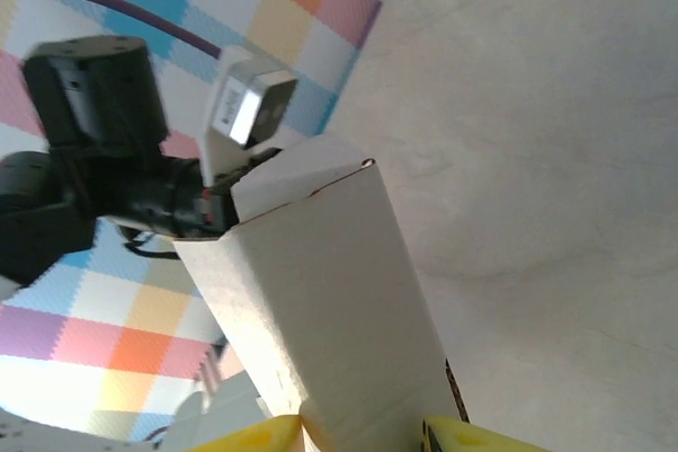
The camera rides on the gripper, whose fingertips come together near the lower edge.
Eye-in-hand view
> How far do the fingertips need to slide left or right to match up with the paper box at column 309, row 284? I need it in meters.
left 0.010m
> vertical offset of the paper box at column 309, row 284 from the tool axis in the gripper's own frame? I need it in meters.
up 0.032m
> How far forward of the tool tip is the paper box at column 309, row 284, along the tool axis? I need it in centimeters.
0.8cm
